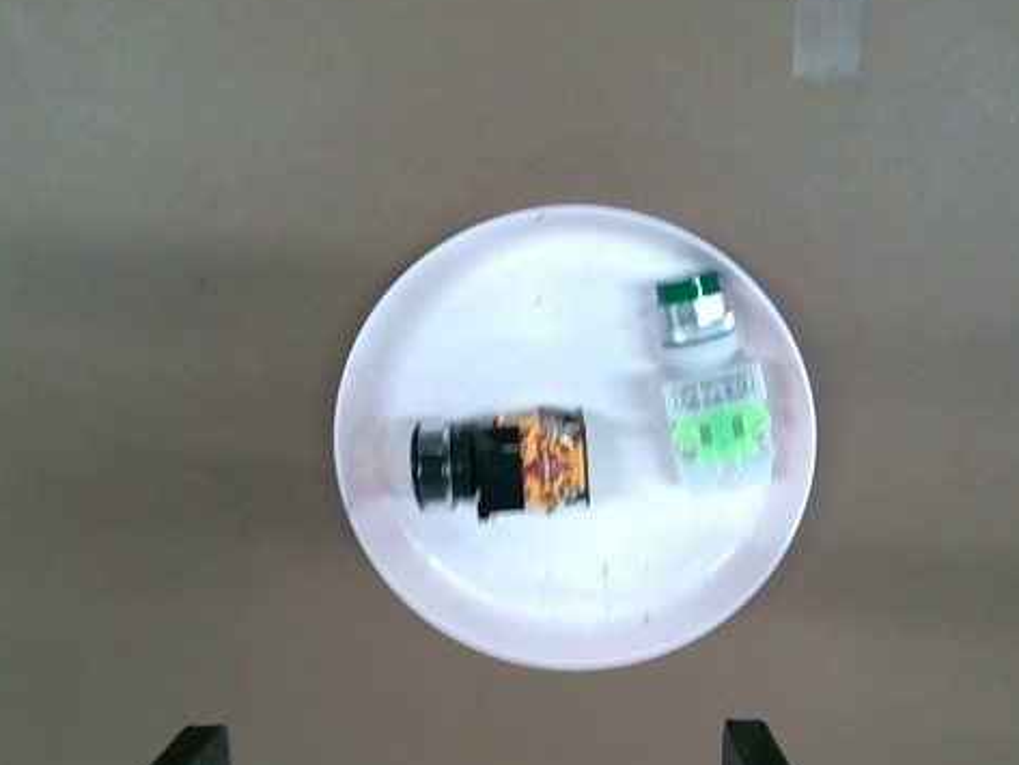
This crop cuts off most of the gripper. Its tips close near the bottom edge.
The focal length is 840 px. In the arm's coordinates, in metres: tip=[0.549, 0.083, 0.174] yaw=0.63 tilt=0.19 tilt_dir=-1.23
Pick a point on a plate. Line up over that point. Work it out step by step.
Plate: pixel (485, 311)
Going straight down, the gripper lands at: (530, 479)
Error right in the image ≈ -0.017 m
Error up in the image ≈ 0.060 m
Image right, in the arm's axes = (cos(yaw), sin(yaw)) = (cos(0.63), sin(0.63)) = (0.808, 0.589)
Image up, in the arm's axes = (-sin(yaw), cos(yaw)) = (-0.589, 0.808)
Move = error right × image right + error up × image up = -0.017 × (0.808, 0.589) + 0.060 × (-0.589, 0.808) = (-0.049, 0.038) m
Target = tip + move = (0.549, 0.083) + (-0.049, 0.038) = (0.500, 0.121) m
Length of the move = √((-0.049)² + 0.038²) = 0.062 m
Lined up already (within 0.02 m)? 0.062 ≥ 0.02, so no
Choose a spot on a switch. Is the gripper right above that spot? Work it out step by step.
Switch: pixel (503, 464)
Going straight down, the gripper lands at: (530, 479)
Error right in the image ≈ -0.010 m
Error up in the image ≈ 0.007 m
Image right, in the arm's axes = (cos(yaw), sin(yaw)) = (cos(0.63), sin(0.63)) = (0.808, 0.589)
Image up, in the arm's axes = (-sin(yaw), cos(yaw)) = (-0.589, 0.808)
Move = error right × image right + error up × image up = -0.010 × (0.808, 0.589) + 0.007 × (-0.589, 0.808) = (-0.012, 0.000) m
Target = tip + move = (0.549, 0.083) + (-0.012, 0.000) = (0.537, 0.083) m
Length of the move = √((-0.012)² + 0.000²) = 0.012 m
Lined up (within 0.02 m)? 0.012 < 0.02, so yes
